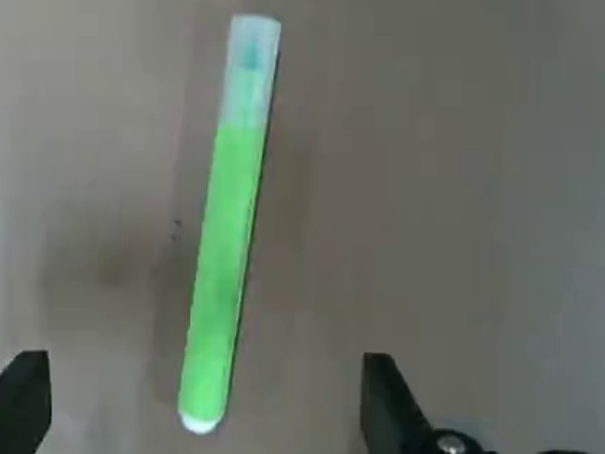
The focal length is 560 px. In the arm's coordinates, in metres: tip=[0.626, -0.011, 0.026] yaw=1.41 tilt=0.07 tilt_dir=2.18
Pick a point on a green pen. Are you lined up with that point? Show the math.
Green pen: pixel (229, 227)
Spot straight below the gripper: (210, 343)
Offset right in the image: about 0.005 m
Offset up in the image: about 0.036 m
Image right, in the arm's axes = (cos(yaw), sin(yaw)) = (cos(1.41), sin(1.41)) = (0.160, 0.987)
Image up, in the arm's axes = (-sin(yaw), cos(yaw)) = (-0.987, 0.160)
Move = offset right * image right + offset up * image up = 0.005 * (0.160, 0.987) + 0.036 * (-0.987, 0.160) = (-0.035, 0.011) m
Target = tip + move = (0.626, -0.011) + (-0.035, 0.011) = (0.591, 0.000) m
Distance to move = sqrt((-0.035)^2 + 0.011^2) = 0.037 m
Lined up (within 0.02 m)? 0.037 >= 0.02, so no
